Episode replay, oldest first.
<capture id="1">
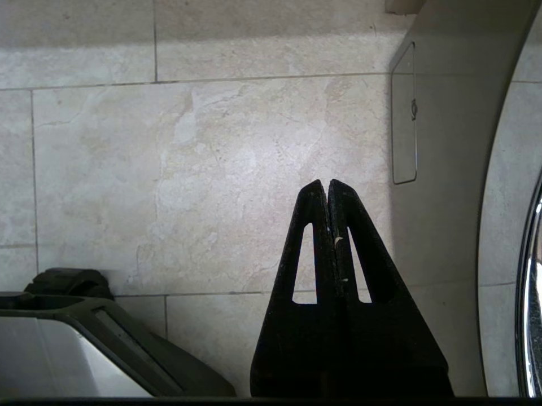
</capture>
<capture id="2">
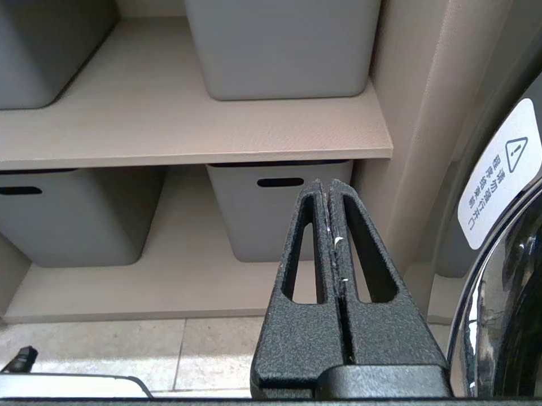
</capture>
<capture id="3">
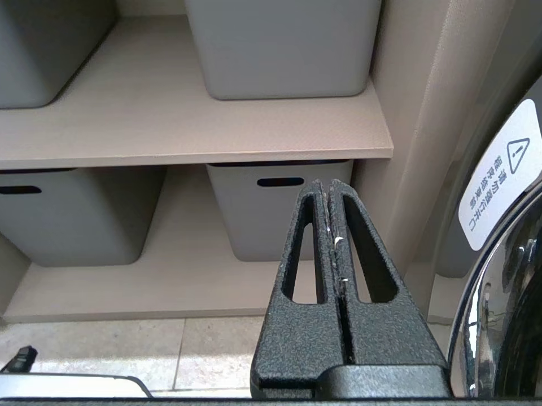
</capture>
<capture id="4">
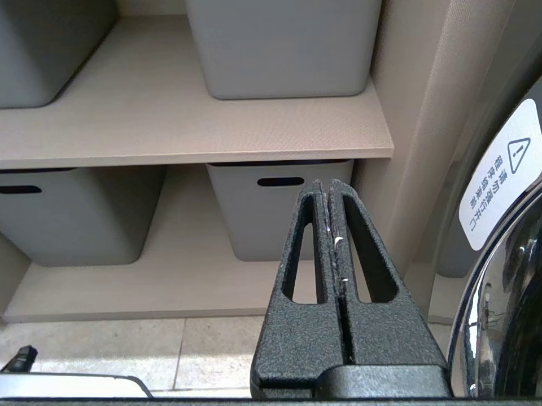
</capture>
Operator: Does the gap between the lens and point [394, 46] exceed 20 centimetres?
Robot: yes
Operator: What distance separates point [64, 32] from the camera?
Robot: about 57.2 centimetres
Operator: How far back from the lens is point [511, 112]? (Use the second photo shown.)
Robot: about 20.5 centimetres
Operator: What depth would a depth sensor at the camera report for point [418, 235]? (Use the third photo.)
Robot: about 47.8 centimetres
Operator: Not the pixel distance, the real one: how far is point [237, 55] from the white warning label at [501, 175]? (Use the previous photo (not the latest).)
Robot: about 36.6 centimetres
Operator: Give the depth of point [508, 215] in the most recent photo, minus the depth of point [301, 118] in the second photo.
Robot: -30.2 centimetres
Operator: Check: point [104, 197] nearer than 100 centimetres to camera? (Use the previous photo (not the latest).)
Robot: yes
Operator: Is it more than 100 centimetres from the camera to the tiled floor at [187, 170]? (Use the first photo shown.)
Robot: no
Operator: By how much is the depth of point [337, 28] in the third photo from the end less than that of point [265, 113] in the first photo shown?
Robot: 12.6 centimetres
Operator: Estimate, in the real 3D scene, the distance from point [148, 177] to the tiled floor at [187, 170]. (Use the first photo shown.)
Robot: about 6.3 centimetres
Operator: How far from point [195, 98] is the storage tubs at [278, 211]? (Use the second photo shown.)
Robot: about 25.0 centimetres
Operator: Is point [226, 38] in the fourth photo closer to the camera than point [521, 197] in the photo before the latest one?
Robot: no
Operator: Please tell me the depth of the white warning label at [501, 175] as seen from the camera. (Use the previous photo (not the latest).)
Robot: about 20.7 centimetres
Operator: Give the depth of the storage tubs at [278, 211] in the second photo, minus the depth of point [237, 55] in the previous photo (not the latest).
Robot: 20.8 centimetres
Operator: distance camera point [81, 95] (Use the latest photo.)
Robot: about 56.7 centimetres
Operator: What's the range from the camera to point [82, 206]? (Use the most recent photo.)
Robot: about 68.4 centimetres
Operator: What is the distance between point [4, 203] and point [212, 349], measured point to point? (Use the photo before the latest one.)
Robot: about 46.1 centimetres
